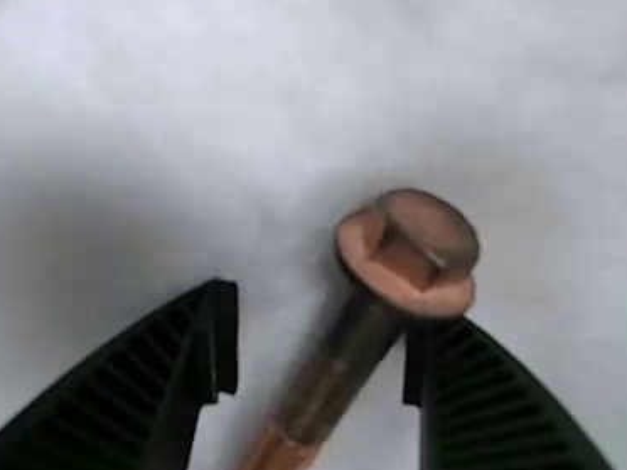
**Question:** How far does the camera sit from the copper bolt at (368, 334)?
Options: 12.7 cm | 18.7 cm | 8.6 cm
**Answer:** 12.7 cm

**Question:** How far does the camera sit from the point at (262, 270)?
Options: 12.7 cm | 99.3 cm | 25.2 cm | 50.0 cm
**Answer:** 12.7 cm

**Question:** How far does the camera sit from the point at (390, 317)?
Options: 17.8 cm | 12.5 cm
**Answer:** 12.5 cm

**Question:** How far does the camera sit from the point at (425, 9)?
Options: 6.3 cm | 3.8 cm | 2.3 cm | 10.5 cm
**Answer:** 10.5 cm

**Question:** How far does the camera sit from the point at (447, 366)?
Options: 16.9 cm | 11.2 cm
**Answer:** 11.2 cm

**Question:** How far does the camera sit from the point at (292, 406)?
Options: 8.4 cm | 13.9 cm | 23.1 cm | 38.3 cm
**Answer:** 13.9 cm

